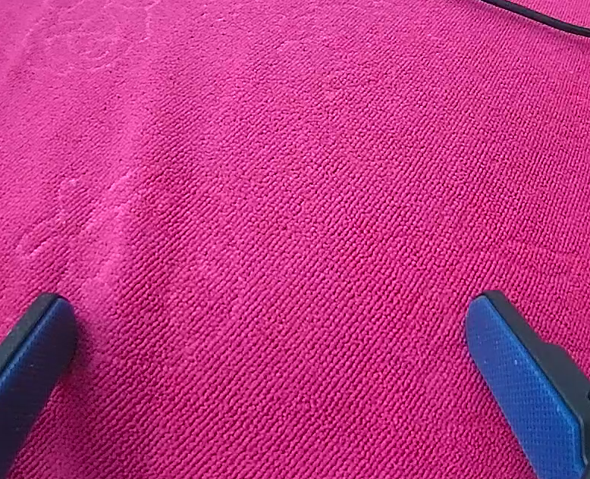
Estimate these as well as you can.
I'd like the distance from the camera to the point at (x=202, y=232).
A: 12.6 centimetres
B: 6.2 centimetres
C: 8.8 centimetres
A

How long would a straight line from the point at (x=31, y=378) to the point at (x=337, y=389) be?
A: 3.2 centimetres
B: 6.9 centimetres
B

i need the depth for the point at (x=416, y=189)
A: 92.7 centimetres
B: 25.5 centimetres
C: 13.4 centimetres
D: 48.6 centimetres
C

